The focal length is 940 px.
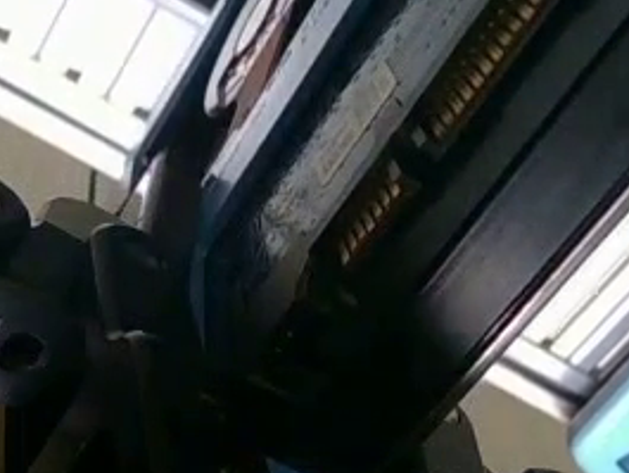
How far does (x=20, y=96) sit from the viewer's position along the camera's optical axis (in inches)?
18.79

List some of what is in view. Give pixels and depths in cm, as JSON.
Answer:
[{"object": "disk", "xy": [373, 129], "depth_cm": 10.6}]

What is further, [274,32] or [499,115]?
[274,32]

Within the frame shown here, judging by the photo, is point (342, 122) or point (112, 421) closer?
point (112, 421)

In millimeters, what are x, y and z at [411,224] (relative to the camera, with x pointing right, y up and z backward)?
(10, 1, -102)

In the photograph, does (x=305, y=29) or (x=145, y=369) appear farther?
(x=305, y=29)

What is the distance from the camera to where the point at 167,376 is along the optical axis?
0.299 ft

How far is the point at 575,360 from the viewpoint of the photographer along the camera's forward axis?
0.583 metres

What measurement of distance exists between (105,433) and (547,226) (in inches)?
1.90

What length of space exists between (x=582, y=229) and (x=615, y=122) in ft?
0.035

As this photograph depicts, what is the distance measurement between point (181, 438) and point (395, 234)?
1.32 inches

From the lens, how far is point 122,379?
90mm

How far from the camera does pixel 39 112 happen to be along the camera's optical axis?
18.91 inches

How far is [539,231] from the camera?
0.097 m

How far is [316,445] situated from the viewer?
10.7cm

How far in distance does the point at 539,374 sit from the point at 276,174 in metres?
0.491

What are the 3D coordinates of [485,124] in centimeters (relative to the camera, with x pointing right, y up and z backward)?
(1.7, 1.1, -9.8)

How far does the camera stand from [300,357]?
0.105 m
